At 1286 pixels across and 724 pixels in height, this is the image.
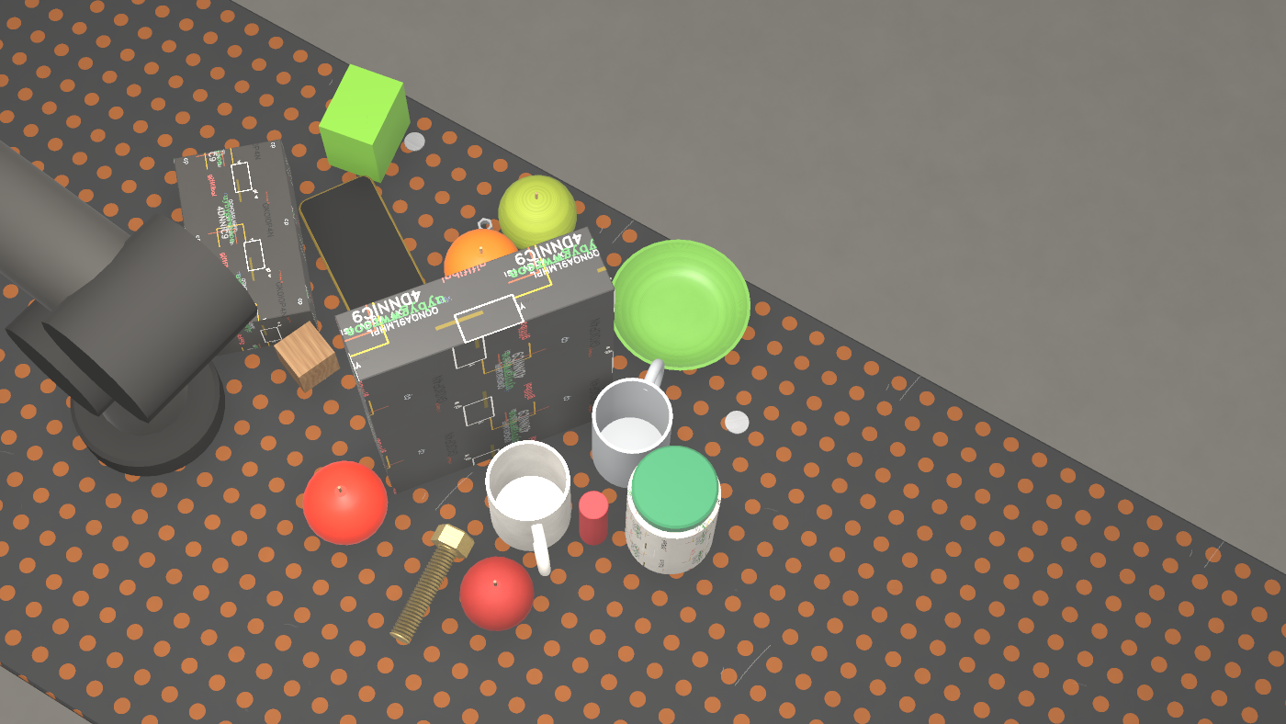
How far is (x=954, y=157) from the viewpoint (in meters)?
2.693

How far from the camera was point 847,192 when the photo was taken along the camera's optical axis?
2669 millimetres

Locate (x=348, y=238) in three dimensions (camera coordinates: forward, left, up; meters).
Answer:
(1.788, 0.276, 0.116)

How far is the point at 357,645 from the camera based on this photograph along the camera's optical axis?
1.654 metres

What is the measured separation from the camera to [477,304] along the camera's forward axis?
4.817 feet

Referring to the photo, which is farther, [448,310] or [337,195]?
[337,195]

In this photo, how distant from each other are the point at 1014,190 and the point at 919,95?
0.644 ft

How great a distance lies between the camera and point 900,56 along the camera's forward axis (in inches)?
108.35

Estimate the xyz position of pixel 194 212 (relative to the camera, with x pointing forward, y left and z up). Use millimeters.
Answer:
(1736, 409, 136)

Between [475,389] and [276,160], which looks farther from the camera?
[276,160]

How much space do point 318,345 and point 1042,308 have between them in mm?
1229

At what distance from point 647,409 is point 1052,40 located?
1319mm

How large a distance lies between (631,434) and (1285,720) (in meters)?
0.623

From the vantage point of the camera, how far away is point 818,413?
5.722 feet

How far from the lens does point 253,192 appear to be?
68.72 inches

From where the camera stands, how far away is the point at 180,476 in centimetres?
170.7
